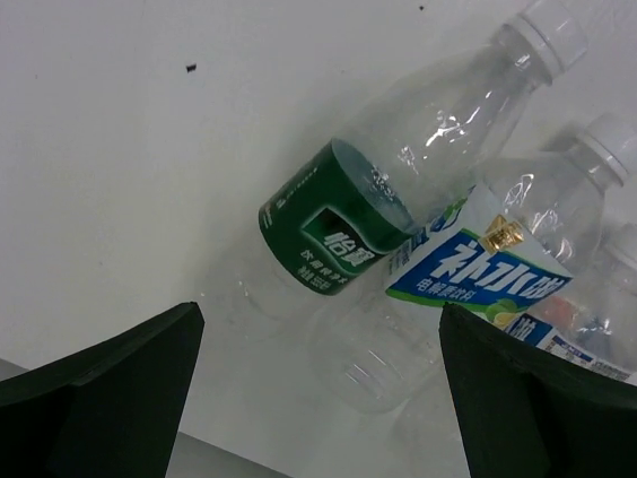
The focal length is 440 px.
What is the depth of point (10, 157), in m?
0.29
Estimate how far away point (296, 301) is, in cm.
30.1
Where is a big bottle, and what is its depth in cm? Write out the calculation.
Position in the image: (401, 158)
Edge pixels: (227, 313), (569, 13)
Apparent span = √((569 − 227)² + (313 − 13)²) = 455 px
Real span ≈ 25.8 cm
Depth = focal length × real span / apparent span = 440 × 25.8 / 455 = 24.9 cm
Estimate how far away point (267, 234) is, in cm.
22.3
